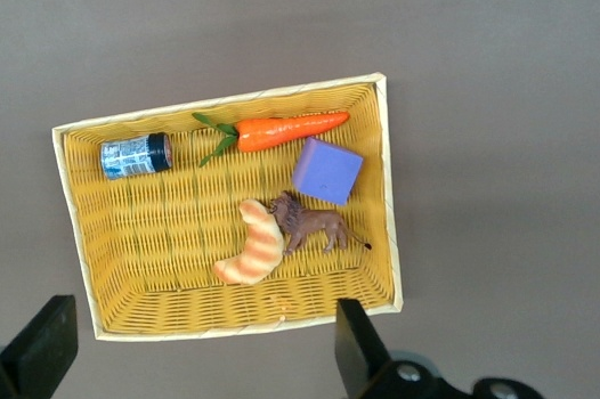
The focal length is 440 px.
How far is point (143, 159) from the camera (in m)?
0.527
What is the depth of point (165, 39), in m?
0.558
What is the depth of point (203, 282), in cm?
60.3
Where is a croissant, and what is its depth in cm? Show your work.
Pixel: (261, 254)
Edge pixels: (239, 283), (269, 212)
Span in the image = sqrt((269 - 239)**2 + (283 - 212)**2) = 77 px
Physical span ~ 10.1 cm
Distance = focal length * physical span / span in the image = 440 * 10.1 / 77 = 57.7 cm
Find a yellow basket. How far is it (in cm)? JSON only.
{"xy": [152, 231], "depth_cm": 59.5}
